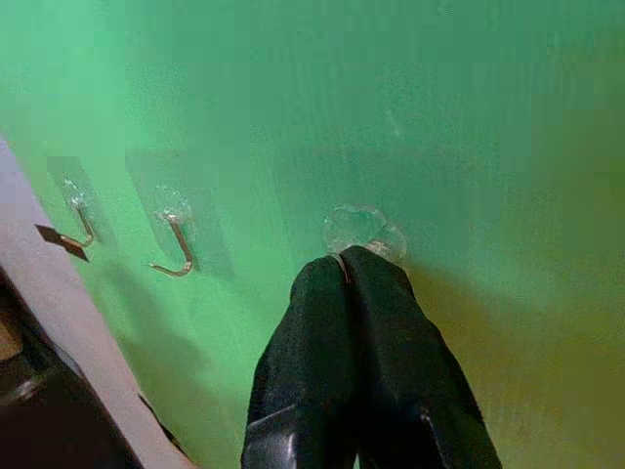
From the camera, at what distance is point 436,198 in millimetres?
87

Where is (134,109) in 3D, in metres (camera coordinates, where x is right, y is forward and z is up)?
(-0.065, 0.144, 0.044)

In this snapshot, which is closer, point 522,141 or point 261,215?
point 522,141

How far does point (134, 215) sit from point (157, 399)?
228mm

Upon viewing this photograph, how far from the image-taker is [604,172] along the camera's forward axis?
0.216 ft

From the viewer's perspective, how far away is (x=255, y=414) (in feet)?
0.208

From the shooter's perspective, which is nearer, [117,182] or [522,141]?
[522,141]

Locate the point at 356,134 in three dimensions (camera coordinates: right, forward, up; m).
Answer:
(0.010, 0.092, 0.022)

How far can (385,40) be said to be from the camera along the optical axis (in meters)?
0.076

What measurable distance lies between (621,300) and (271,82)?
88 mm

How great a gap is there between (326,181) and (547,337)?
0.207 ft

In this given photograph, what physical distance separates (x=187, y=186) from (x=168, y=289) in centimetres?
8.2

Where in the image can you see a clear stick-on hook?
(363, 230)

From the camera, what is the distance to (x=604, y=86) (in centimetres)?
6.0

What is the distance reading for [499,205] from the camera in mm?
79

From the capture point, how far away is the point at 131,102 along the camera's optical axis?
143mm

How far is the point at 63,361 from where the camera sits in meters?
0.642

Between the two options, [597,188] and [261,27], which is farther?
[261,27]
